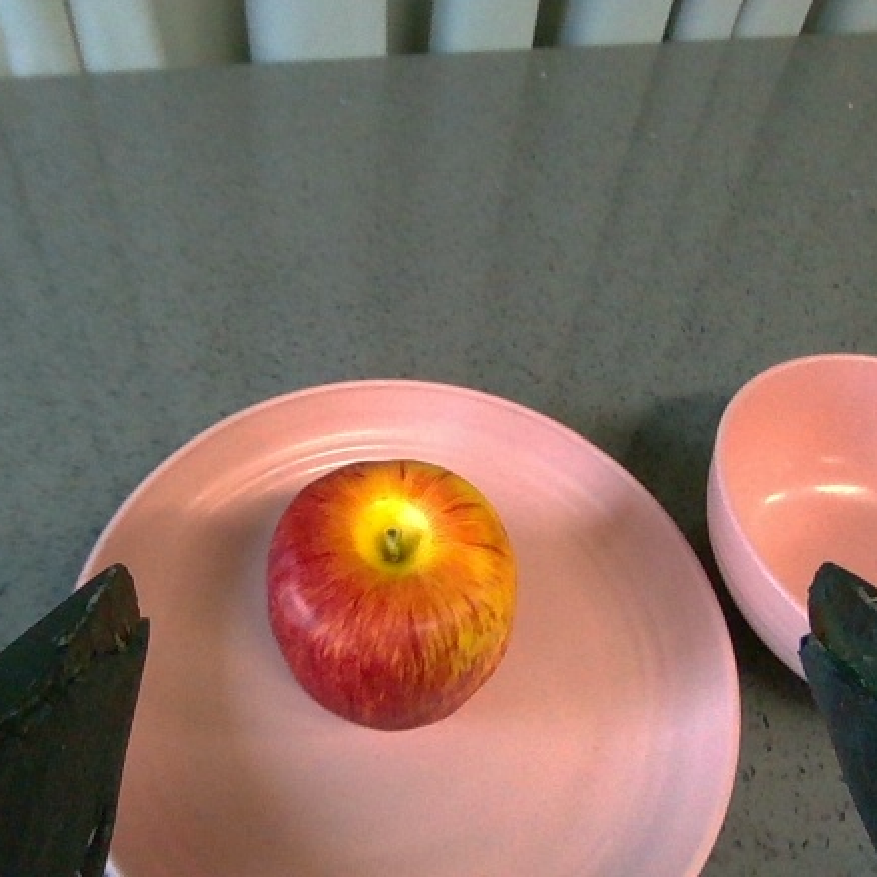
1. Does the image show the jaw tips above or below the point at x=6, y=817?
above
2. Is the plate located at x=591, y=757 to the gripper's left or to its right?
right
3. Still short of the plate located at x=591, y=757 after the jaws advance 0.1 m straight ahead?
no
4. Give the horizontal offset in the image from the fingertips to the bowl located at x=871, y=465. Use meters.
right 0.176 m
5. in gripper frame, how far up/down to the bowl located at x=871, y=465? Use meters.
down 0.101 m
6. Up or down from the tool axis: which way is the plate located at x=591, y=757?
down
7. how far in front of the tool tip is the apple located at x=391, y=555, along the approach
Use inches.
about 3.3 in
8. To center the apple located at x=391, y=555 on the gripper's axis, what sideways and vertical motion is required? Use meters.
left 0.008 m / down 0.067 m
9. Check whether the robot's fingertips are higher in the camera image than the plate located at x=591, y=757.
yes
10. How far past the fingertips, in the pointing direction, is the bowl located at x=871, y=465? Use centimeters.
about 17.3 cm
